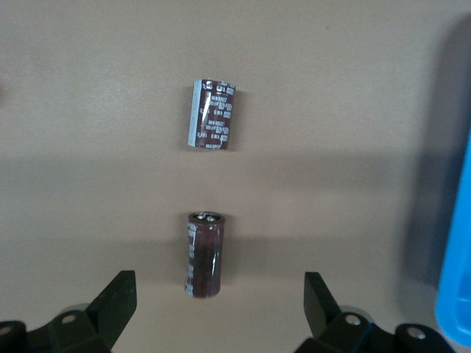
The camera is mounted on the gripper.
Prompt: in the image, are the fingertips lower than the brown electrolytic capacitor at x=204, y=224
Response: Yes.

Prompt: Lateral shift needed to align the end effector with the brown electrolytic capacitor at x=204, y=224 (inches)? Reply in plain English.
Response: Lining my fingers up with the brown electrolytic capacitor at x=204, y=224 takes a sideways move of 0.5 inches left.

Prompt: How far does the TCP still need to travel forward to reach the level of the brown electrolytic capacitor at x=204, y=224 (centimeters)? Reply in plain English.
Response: Along the tool axis, the brown electrolytic capacitor at x=204, y=224 sits beyond the tool tip by 4.8 centimeters.

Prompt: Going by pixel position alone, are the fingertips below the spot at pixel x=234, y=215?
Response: Yes.

